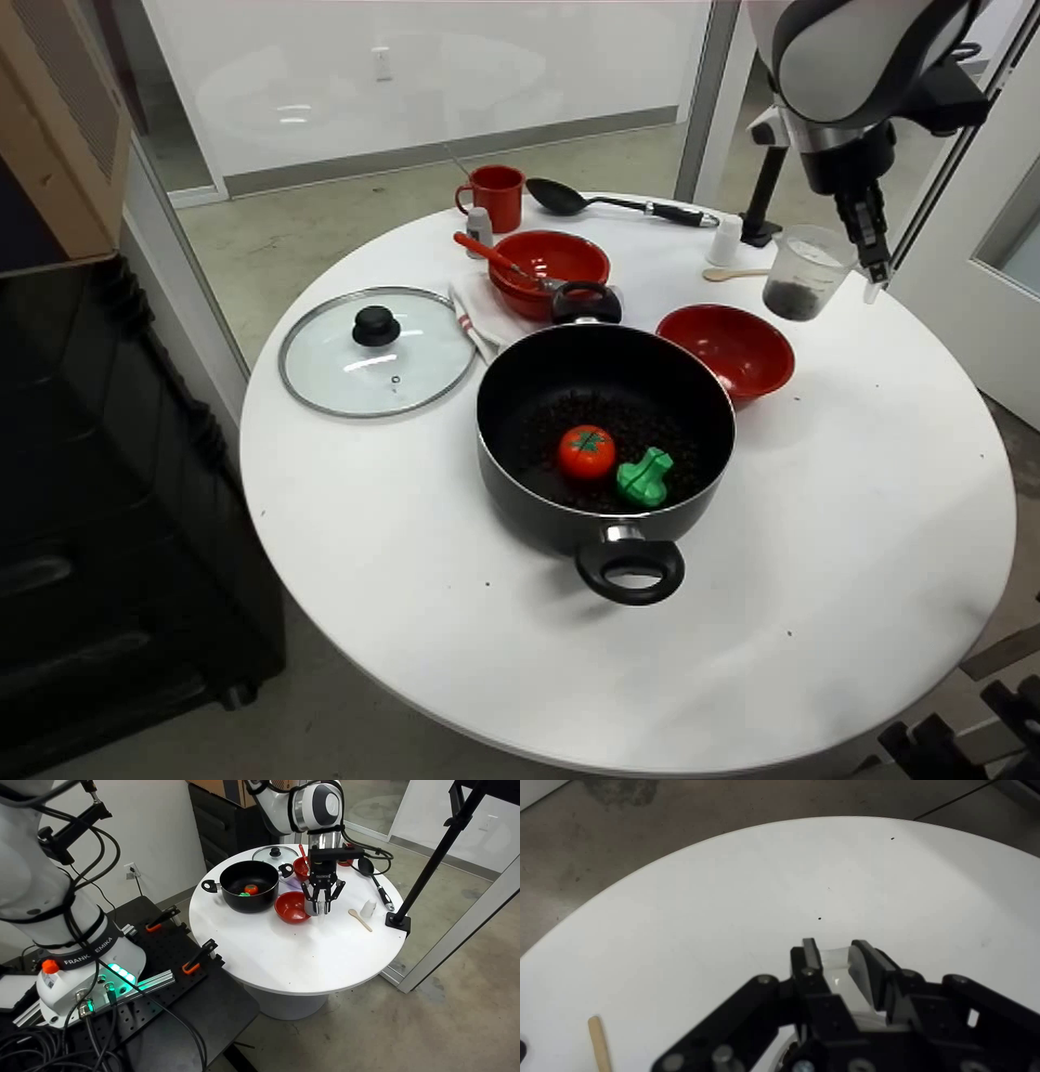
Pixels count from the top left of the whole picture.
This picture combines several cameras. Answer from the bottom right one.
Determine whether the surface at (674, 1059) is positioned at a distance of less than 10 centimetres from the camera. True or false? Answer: True.
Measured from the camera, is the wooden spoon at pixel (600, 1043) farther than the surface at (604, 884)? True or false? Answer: False.
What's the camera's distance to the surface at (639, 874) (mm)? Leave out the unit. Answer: 351
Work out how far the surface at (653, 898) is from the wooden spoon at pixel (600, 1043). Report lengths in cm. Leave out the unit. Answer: 16
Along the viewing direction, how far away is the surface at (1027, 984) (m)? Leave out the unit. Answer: 0.31
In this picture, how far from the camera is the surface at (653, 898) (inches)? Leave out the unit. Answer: 13
